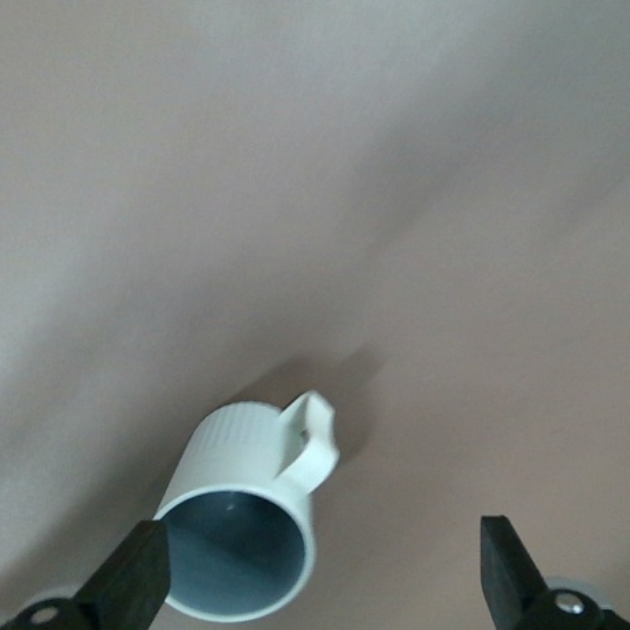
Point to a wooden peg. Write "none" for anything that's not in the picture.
none
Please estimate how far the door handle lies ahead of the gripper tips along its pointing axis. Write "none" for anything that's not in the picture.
none
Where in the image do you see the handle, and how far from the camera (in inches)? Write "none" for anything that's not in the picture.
(310,437), 10.4 inches
